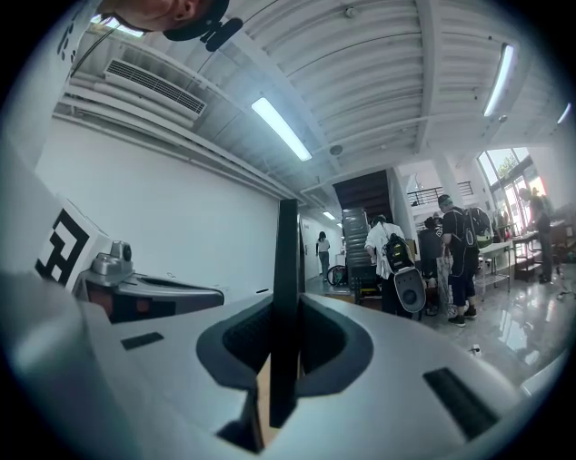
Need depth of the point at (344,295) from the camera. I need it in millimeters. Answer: About 2252 mm
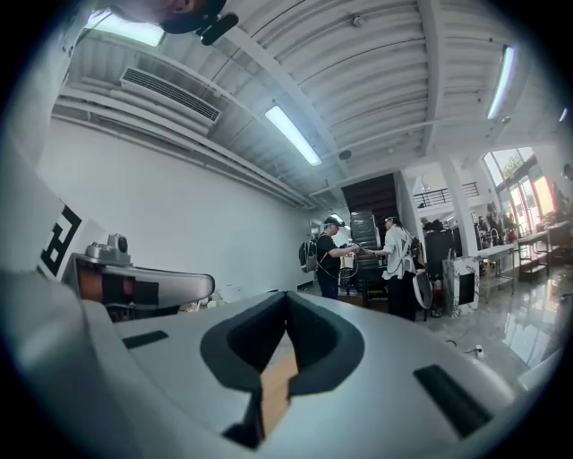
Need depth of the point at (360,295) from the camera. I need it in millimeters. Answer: About 2162 mm
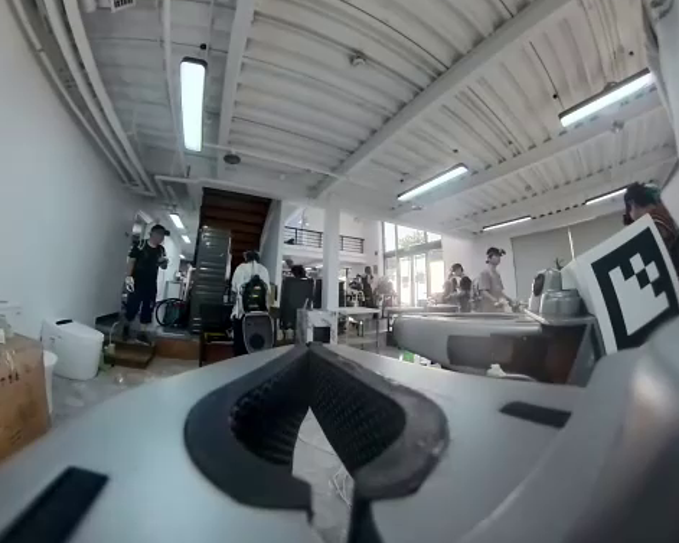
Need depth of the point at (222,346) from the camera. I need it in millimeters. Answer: About 2400 mm
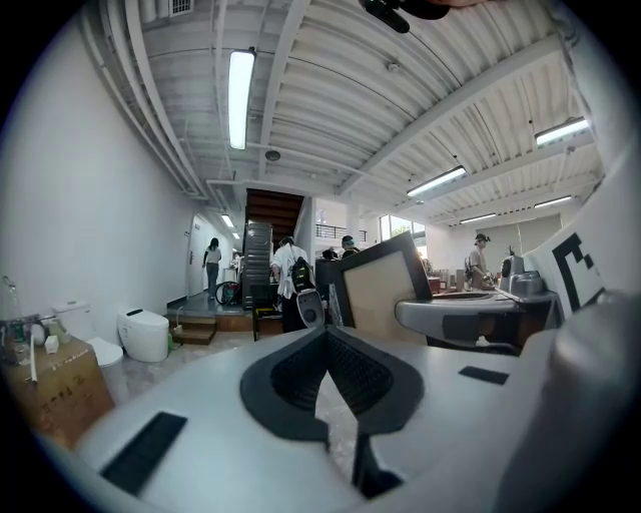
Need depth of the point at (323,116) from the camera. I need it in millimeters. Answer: About 1423 mm
